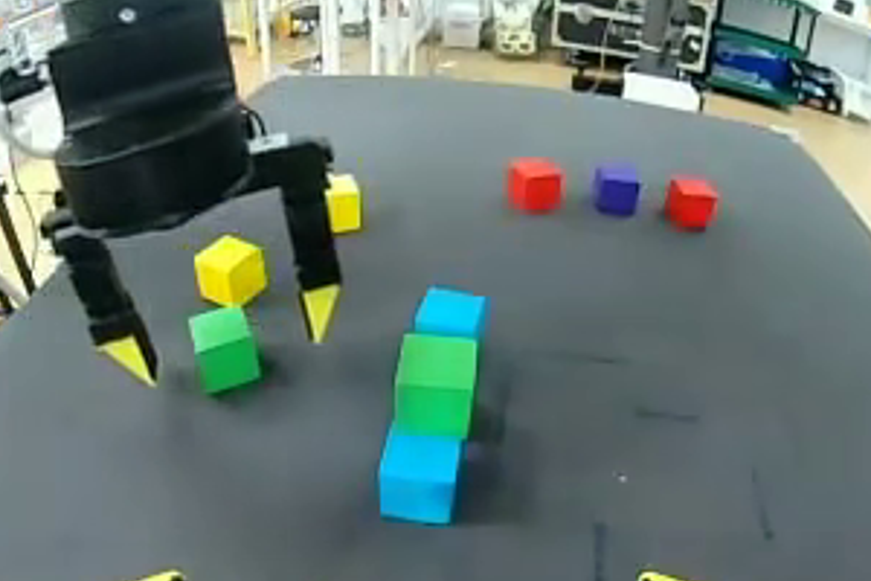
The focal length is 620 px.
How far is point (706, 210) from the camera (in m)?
0.437
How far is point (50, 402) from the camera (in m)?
0.297
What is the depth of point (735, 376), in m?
0.325
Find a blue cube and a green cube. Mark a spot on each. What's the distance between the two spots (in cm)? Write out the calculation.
Blue cube: at (419, 474), depth ≈ 23.6 cm
Green cube: at (436, 367), depth ≈ 23.8 cm
Difference in the image plane ≈ 4.2 cm
Depth difference = 23.8 - 23.6 = 0.2 cm
Distance = √(difference in the image plane² + depth difference²) = √(4.2² + 0.2²) = 4.2 cm
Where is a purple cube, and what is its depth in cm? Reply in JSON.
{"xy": [619, 187], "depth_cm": 44.3}
